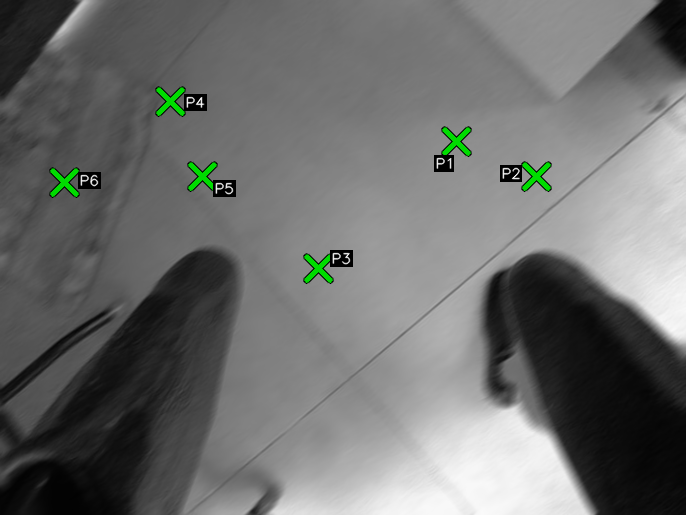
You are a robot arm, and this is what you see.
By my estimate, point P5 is 0.681 metres from the camera.
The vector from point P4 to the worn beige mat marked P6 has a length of 0.219 metres.
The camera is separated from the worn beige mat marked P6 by 0.705 metres.
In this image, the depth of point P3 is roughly 0.645 metres.
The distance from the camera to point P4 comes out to 0.696 metres.
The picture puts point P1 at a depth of 0.606 metres.
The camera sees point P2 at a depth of 0.587 metres.
